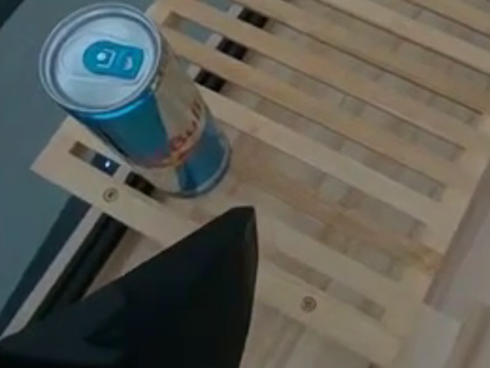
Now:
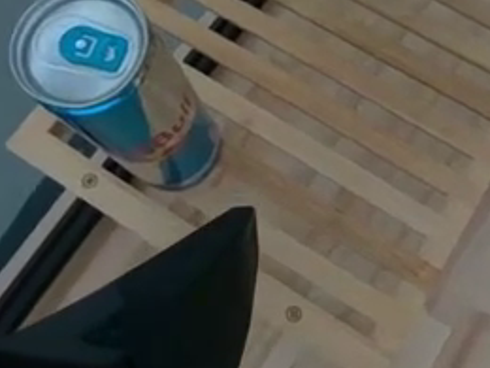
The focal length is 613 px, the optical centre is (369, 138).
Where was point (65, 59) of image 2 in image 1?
[88, 70]
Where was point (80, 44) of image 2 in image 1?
[101, 56]
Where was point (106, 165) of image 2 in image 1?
[128, 181]
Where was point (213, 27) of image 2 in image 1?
[220, 48]
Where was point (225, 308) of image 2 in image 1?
on the gripper
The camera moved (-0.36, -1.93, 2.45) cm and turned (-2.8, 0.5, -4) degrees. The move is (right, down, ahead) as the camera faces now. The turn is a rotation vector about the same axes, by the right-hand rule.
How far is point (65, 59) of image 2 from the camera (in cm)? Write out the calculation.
Same point in image 1: (88, 70)
Lens distortion: small
Corrected for the turn = (88, 70) rotated by (2.8, -0.5, 4) degrees = (86, 19)
Disparity in y = 19 − 59 = -40 px
Pixels from centre = 19 − 138 = -119 px
Depth = (focal length × move down − pixels from centre × move ahead) / disparity = (613 × (-1.93) − (-119) × 2.45) / (-40) = (-1183.09 − (-291.55)) / (-40) = -891.54 / (-40) = 22.3 cm
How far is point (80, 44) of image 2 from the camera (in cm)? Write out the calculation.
Same point in image 1: (101, 56)
Lens distortion: small
Corrected for the turn = (101, 56) rotated by (2.8, -0.5, 4) degrees = (100, 6)
Disparity in y = 6 − 44 = -38 px
Pixels from centre = 6 − 138 = -132 px
Depth = (focal length × move down − pixels from centre × move ahead) / disparity = (613 × (-1.93) − (-132) × 2.45) / (-38) = (-1183.09 − (-323.4)) / (-38) = -859.69 / (-38) = 22.6 cm
